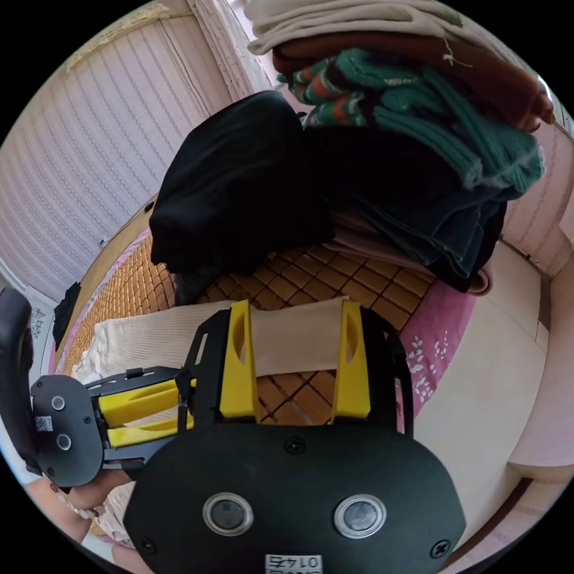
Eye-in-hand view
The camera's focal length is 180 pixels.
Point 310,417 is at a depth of 5.6 in.
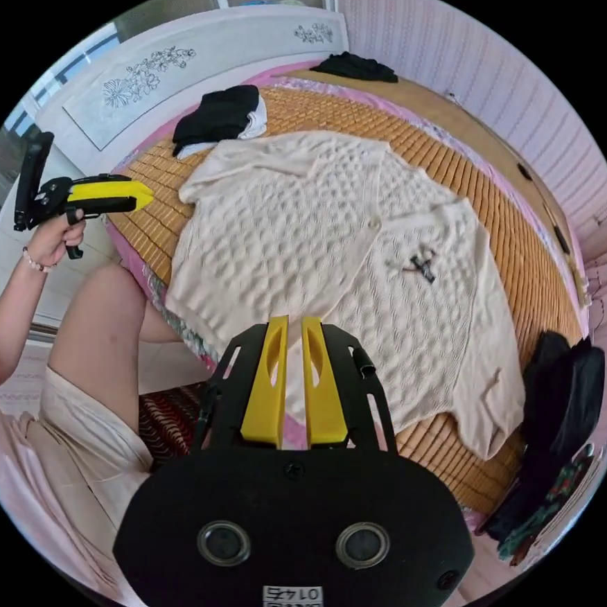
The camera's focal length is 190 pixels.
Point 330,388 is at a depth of 2.8 in.
